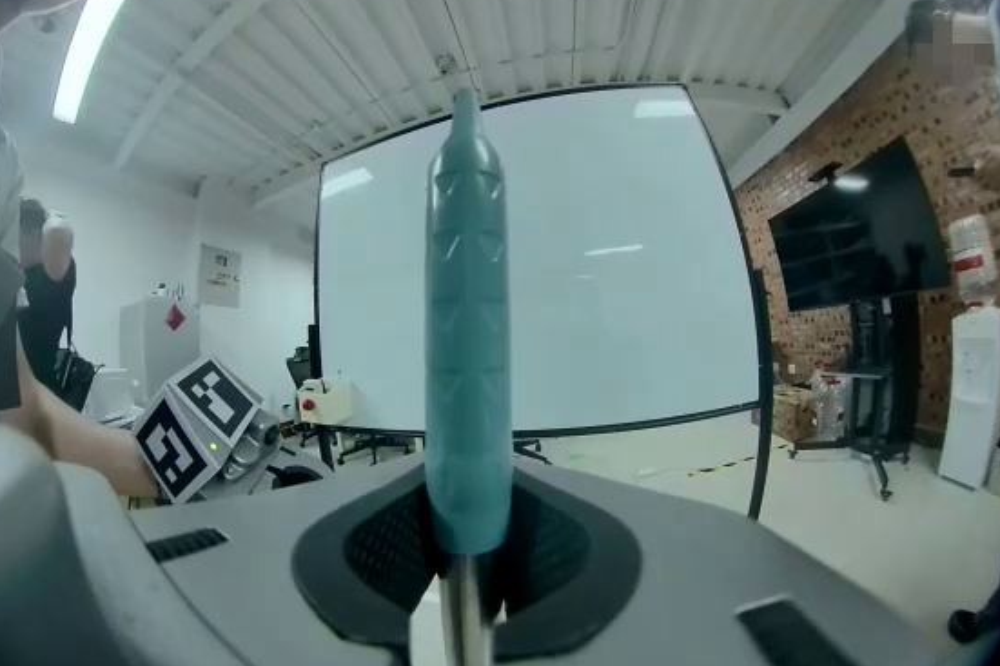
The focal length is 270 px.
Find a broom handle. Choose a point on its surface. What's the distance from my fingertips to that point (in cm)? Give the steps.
Where the fingertips would meet: at (458, 445), depth ≈ 10.7 cm
Broom handle: at (465, 347), depth ≈ 6.9 cm
Forward = object depth - fingertip depth = 6.9 - 10.7 = -3.8 cm
Right of the fingertips ≈ 0.5 cm
Down from the fingertips ≈ -4.5 cm
Distance = √(forward² + right² + down²) = √((-3.8)² + 0.5² + (-4.5)²) = 5.9 cm
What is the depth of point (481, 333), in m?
0.07
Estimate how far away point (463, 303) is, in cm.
6.9
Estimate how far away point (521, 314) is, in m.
0.59
